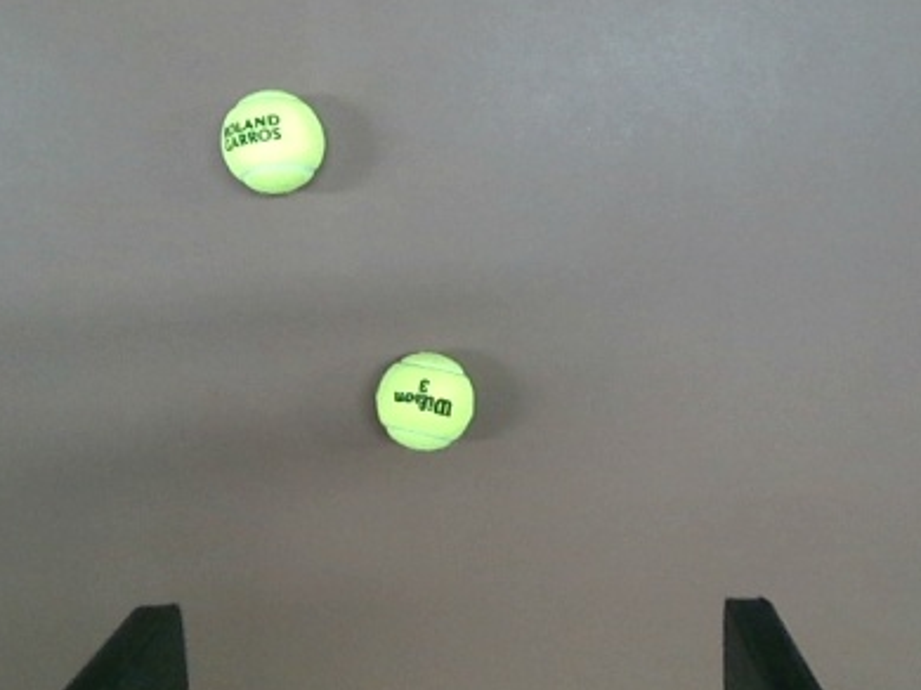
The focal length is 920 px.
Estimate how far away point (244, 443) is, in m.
0.686
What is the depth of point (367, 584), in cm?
70.3
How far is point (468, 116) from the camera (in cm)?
64.9
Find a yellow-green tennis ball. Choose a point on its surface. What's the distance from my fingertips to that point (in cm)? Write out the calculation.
Where the fingertips would meet: at (455, 615), depth ≈ 16.4 cm
Yellow-green tennis ball: at (270, 131), depth ≈ 59.1 cm
Forward = object depth - fingertip depth = 59.1 - 16.4 = 42.7 cm
Right of the fingertips ≈ -14.8 cm
Down from the fingertips ≈ -15.8 cm
Total distance = √(forward² + right² + down²) = √(42.7² + (-14.8)² + (-15.8)²) = 47.9 cm
